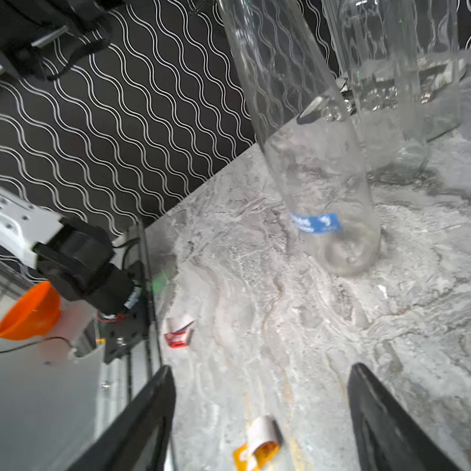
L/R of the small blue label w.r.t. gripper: Right
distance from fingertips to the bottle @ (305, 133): 15.1 cm
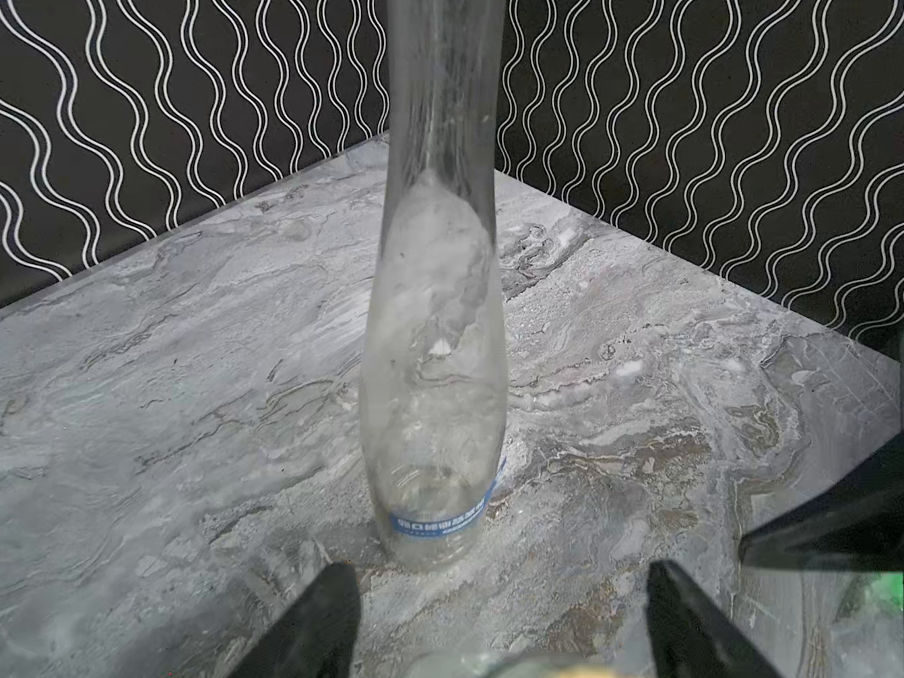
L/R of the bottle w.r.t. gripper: Left
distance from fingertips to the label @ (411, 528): 16.0 cm
